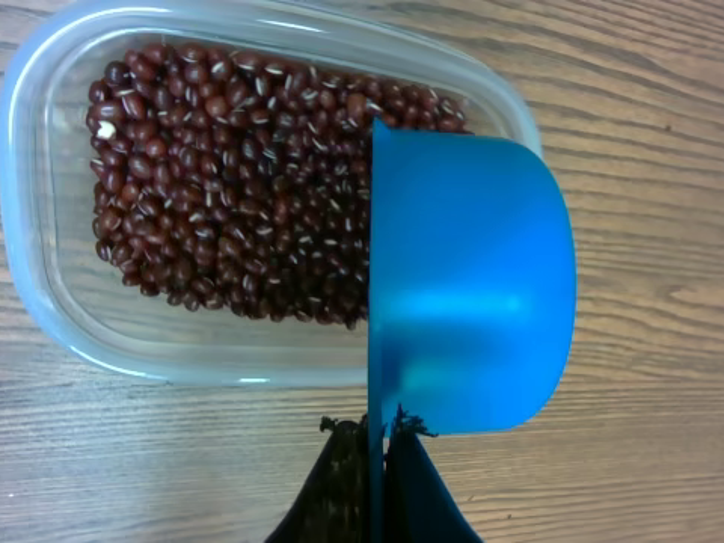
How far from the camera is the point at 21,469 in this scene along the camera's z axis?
0.25 m

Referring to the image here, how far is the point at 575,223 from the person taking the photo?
0.859 feet

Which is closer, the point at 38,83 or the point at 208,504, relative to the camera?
the point at 38,83

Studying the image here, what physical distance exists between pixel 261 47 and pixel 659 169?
0.23 metres

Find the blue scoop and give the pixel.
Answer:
(466,287)

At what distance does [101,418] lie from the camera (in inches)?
9.68

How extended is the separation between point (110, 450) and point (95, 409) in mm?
27

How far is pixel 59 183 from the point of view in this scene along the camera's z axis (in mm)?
155

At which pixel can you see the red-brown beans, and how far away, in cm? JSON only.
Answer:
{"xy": [225, 196], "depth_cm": 16.3}

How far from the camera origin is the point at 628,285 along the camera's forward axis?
29.0 cm

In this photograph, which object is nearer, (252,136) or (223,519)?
(252,136)

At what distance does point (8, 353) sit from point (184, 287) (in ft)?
0.35

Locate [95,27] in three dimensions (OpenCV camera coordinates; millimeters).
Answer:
(-65, -60, 122)

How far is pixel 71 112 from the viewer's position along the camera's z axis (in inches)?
5.62

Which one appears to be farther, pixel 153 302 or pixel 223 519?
pixel 223 519

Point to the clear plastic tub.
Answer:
(36, 287)

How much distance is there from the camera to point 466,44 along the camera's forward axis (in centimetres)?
21.1

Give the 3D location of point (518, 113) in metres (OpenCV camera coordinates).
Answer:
(0.049, -0.050, 0.151)

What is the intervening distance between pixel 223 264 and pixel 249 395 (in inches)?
4.29

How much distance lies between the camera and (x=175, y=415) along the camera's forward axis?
25.5 centimetres
